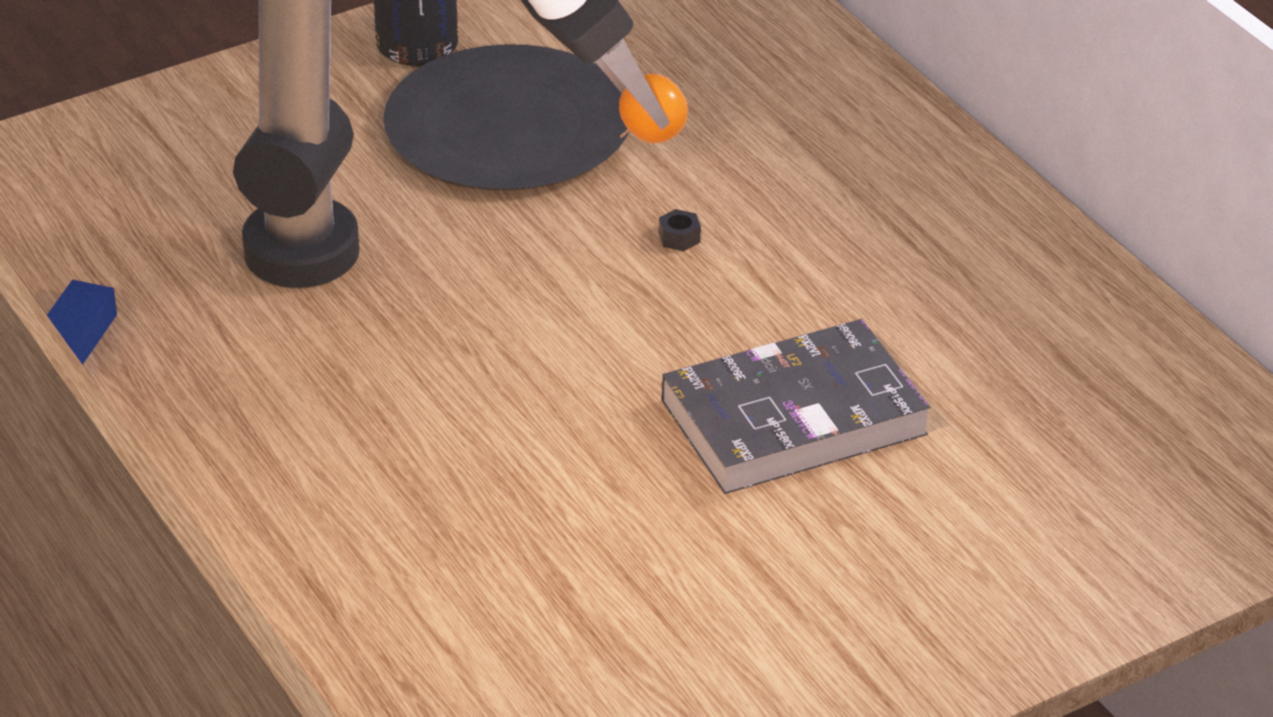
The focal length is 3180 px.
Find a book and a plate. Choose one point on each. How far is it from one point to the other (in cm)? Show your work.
Book: at (794, 405), depth ≈ 292.9 cm
Plate: at (506, 116), depth ≈ 333.0 cm
Difference in the image plane ≈ 40.9 cm
Depth difference = 333.0 − 292.9 = 40.1 cm
Total distance = √(difference in the image plane² + depth difference²) = √(40.9² + 40.1²) = 57.3 cm
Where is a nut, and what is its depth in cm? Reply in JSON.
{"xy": [679, 229], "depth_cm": 315.5}
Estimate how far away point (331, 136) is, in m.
3.060
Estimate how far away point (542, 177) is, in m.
3.232
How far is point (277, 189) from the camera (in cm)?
304.8
